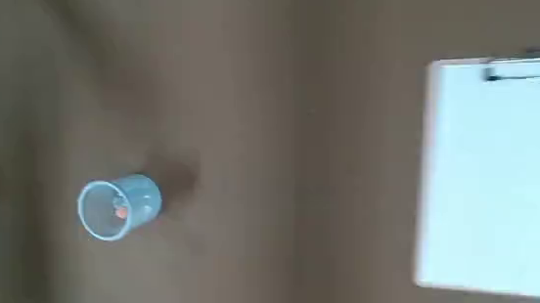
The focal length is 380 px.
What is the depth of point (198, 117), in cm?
58.7
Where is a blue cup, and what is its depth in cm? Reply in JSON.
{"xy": [118, 206], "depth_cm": 60.3}
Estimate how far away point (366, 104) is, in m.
0.52
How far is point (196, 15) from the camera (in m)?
0.56
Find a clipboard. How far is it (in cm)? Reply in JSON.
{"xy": [494, 175], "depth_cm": 48.9}
